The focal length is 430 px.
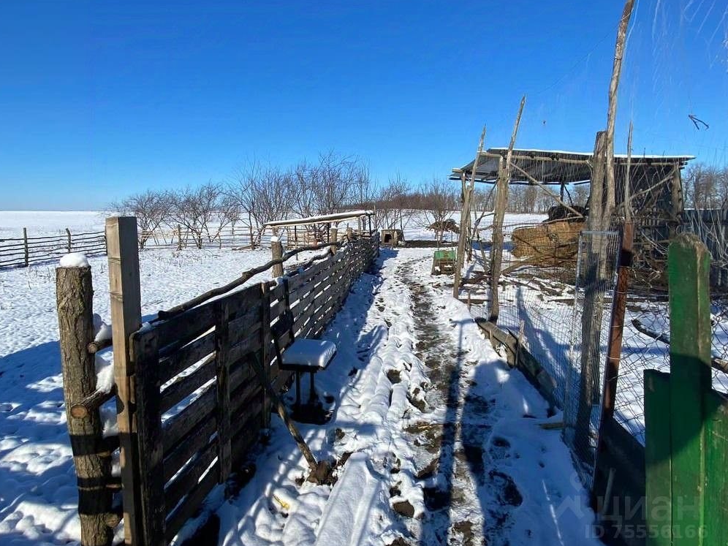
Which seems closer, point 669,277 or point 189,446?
point 669,277

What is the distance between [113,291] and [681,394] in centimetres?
256

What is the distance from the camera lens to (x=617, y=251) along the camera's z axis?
10.2ft

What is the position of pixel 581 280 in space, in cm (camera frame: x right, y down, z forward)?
(208, 6, 429)

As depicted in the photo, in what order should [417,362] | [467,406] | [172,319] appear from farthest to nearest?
[417,362] > [467,406] > [172,319]

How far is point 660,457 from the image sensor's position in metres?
1.78

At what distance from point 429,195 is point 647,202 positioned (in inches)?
1340

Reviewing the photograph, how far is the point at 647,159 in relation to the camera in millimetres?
11570

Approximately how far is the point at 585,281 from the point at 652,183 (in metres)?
11.9

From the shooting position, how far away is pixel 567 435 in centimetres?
410

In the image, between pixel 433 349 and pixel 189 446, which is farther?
pixel 433 349

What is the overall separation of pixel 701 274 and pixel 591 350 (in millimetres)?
2375

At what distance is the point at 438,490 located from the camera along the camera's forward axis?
3.58 meters

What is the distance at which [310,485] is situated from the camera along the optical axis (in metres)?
3.58

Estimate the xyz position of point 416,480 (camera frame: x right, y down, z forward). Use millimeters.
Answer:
(424, 1694, 3676)

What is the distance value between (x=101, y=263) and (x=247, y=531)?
2094 centimetres

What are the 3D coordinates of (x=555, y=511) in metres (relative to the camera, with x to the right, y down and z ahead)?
(1.37, 1.72, 3.31)

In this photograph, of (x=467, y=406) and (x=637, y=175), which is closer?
(x=467, y=406)

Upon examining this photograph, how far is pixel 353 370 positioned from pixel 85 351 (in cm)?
416

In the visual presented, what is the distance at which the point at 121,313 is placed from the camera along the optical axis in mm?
2225

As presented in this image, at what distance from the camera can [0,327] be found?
28.1 feet

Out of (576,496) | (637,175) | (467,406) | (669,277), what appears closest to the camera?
(669,277)

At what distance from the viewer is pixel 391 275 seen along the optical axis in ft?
52.7
